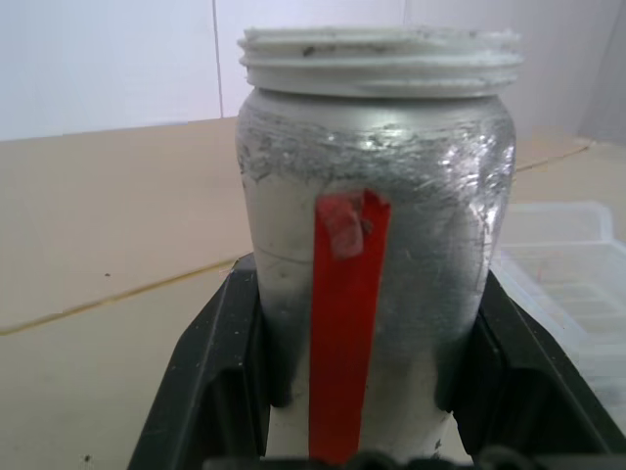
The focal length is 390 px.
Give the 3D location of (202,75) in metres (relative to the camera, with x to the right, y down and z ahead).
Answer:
(-0.172, -0.243, 0.593)

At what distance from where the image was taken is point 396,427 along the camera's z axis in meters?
0.07

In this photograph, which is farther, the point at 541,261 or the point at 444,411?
the point at 541,261

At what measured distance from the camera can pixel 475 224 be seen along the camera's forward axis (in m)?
0.06

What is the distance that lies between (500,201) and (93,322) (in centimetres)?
19.3

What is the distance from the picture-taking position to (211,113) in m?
0.62

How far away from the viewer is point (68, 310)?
196mm

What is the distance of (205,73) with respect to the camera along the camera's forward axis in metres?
0.59

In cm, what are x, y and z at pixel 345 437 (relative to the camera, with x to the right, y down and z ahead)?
(0.5, 3.6, 6.8)

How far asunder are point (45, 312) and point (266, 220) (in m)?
0.19

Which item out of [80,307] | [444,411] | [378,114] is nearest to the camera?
[378,114]

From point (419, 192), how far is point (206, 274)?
0.19 metres

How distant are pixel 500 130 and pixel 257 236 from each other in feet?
0.13

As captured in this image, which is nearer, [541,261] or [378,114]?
[378,114]

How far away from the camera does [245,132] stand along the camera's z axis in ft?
0.20

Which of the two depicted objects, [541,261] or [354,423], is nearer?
[354,423]

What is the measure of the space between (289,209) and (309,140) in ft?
0.04

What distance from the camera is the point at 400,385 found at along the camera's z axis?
6.5cm

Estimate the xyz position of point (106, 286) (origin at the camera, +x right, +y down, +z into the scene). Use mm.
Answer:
(-117, 29, 215)

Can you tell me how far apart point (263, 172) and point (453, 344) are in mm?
42

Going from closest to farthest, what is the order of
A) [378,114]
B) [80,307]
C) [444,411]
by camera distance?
[378,114]
[444,411]
[80,307]

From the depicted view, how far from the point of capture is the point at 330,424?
0.07 m

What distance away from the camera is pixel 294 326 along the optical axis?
2.53 inches
